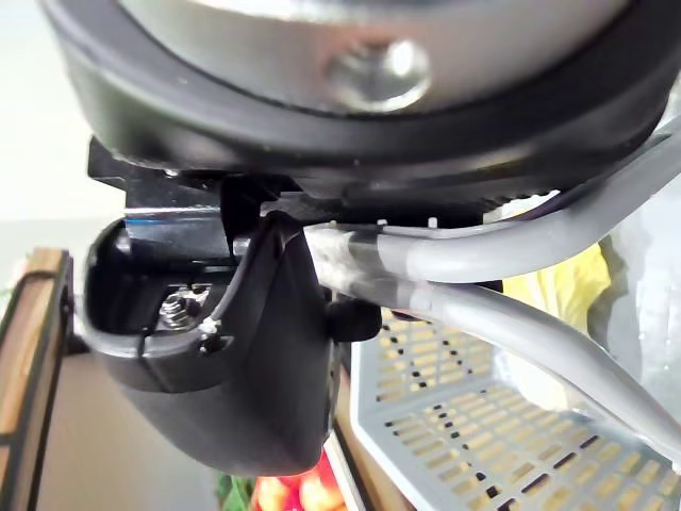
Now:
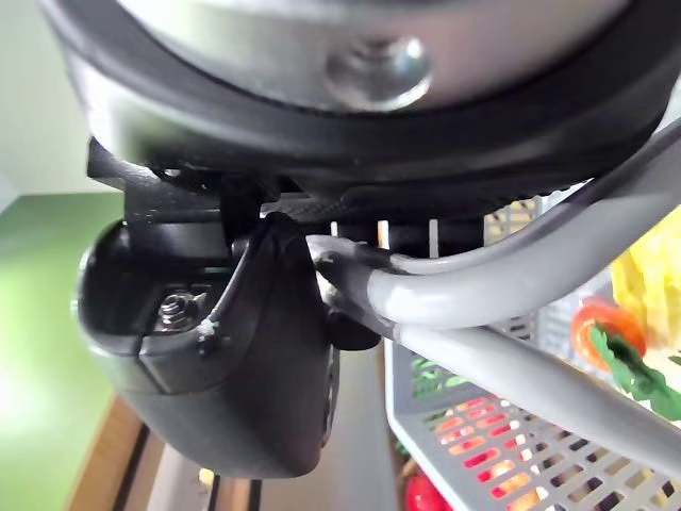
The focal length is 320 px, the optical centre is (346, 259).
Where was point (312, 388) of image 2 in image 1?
on the gripper
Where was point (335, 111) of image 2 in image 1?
moved
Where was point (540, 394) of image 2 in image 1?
moved
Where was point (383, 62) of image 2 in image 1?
moved
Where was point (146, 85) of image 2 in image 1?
moved
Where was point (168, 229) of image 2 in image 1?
moved
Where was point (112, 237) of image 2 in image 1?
on the gripper
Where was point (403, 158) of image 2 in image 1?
on the gripper
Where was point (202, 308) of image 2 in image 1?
on the gripper
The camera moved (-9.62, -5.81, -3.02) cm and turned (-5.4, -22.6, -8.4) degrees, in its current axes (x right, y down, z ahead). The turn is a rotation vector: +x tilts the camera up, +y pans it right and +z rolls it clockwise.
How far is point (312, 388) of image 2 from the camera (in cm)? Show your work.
Same point in image 1: it moves with the camera, so can't triangulate
Estimated depth ≈ 8.1 cm
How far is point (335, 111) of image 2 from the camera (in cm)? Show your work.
Same point in image 1: it moved, so can't triangulate
Estimated depth ≈ 4.6 cm
